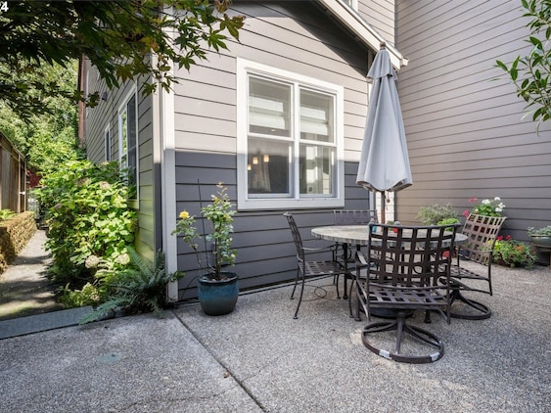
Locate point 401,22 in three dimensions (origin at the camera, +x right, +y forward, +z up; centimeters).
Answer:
(284, 714, 415)

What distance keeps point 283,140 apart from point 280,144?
0.07 metres

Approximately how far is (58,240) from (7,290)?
0.88 metres

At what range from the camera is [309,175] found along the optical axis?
456cm

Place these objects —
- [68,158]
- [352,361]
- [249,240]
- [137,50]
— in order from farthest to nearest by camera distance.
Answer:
[68,158] > [249,240] > [352,361] > [137,50]

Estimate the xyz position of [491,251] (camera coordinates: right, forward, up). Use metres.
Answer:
(2.12, 3.10, -0.44)

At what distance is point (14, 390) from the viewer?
1.96m

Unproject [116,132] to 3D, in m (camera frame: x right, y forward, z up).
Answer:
(-2.81, 5.64, 1.31)

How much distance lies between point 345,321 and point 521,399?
4.49 feet

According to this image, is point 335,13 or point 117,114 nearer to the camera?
point 335,13

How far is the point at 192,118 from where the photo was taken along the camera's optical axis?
348 centimetres

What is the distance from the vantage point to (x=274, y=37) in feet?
13.4

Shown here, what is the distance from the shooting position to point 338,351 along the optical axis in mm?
2367

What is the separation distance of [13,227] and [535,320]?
8160mm

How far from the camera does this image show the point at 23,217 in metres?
7.70

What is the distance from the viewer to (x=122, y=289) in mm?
3190

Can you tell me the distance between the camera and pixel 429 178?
666 centimetres

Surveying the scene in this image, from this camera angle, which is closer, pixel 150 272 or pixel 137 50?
pixel 137 50

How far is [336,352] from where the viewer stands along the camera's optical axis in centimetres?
235

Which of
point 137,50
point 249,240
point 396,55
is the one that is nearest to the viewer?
point 137,50

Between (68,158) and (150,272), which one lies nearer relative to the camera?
(150,272)

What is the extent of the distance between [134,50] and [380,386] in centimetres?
236

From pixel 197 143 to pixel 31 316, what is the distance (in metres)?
2.39
